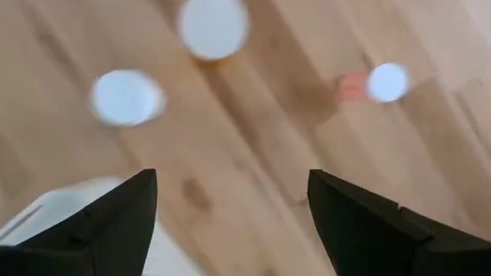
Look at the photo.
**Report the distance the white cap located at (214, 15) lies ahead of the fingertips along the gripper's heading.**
Approximately 4.7 inches.

